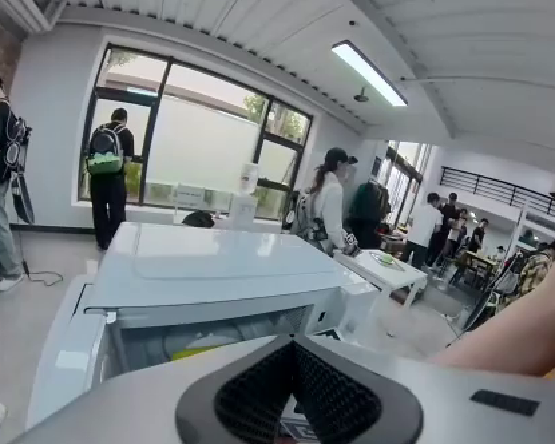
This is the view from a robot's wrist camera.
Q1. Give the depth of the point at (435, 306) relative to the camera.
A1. 2.39 m.

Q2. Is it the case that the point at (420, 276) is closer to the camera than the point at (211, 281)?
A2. No.

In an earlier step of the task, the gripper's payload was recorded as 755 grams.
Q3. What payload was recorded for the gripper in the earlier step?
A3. The recorded payload was 755 grams.

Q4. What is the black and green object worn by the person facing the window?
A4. It is a backpack.

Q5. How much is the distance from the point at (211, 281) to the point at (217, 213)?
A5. 2.96 m.

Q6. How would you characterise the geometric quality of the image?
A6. Strongly distorted by a wide-angle lens.

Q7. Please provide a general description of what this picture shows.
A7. The picture shows a wide-angle view of an indoor room with a glossy white appliance-like object in the foreground, several people standing around, and large windows along the wall.

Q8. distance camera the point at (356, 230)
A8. 4.27 m.

